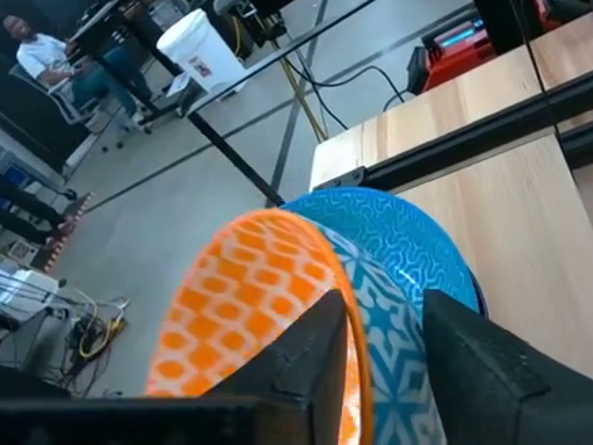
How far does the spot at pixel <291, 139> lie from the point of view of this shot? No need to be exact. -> approximately 2.6 m
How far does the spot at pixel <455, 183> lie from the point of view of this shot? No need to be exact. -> approximately 0.3 m
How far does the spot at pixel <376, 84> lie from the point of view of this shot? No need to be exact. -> approximately 2.3 m
